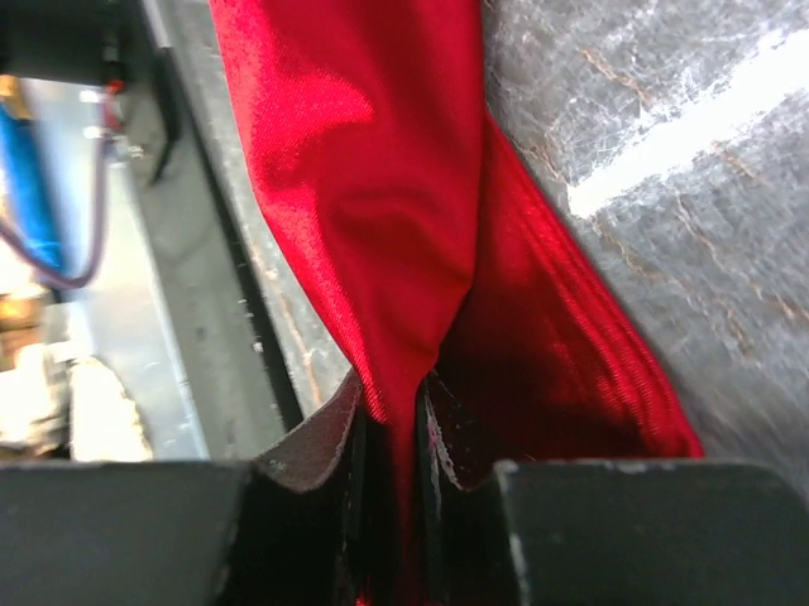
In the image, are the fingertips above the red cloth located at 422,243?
No.
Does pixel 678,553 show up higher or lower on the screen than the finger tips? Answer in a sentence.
In the 2D image, pixel 678,553 appears lower than the finger tips.
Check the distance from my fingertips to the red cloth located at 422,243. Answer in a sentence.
The red cloth located at 422,243 is located 50 mm from the end effector's fingertips.
